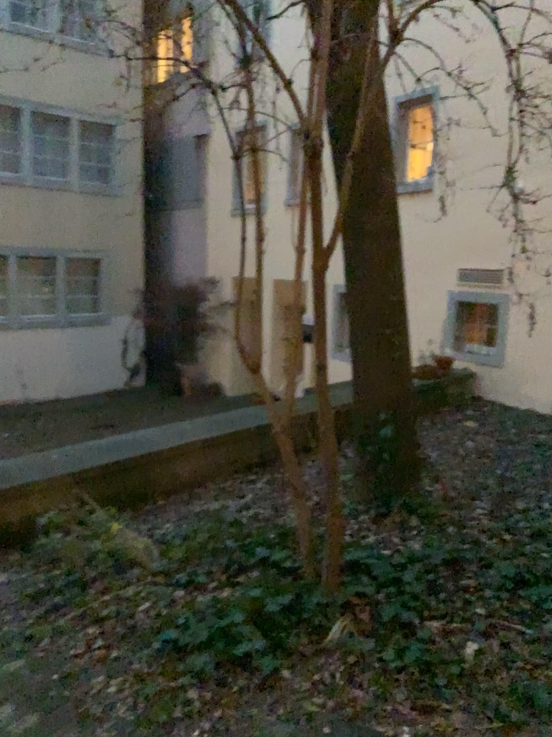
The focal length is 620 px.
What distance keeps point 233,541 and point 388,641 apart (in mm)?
1109

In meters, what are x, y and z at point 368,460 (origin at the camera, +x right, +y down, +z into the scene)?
(0.54, 0.58, 3.57)

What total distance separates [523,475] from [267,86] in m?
2.83

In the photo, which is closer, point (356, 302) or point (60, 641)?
point (60, 641)

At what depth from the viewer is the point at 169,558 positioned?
3.08 m

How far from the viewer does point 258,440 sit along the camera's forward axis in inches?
188

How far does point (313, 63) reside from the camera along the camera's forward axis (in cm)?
191

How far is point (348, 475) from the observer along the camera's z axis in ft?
11.6

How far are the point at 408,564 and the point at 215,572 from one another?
2.92ft

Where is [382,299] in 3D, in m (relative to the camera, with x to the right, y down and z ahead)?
(0.60, -0.34, 3.47)

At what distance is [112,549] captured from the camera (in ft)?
10.5

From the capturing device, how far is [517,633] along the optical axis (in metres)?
2.47

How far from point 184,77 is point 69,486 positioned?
95.4 inches

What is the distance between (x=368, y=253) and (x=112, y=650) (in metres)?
2.30

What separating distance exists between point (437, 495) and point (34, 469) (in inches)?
93.7

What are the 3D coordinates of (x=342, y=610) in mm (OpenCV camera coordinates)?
(273, 1014, 2504)

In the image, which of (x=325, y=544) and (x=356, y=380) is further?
(x=356, y=380)

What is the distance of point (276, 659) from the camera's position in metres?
2.30

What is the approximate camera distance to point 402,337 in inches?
138

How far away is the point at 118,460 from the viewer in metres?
4.05

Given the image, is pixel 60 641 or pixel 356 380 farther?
pixel 356 380

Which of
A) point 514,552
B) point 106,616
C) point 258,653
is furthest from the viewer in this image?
point 514,552

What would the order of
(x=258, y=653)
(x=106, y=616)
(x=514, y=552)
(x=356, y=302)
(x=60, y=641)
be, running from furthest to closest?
1. (x=356, y=302)
2. (x=514, y=552)
3. (x=106, y=616)
4. (x=60, y=641)
5. (x=258, y=653)
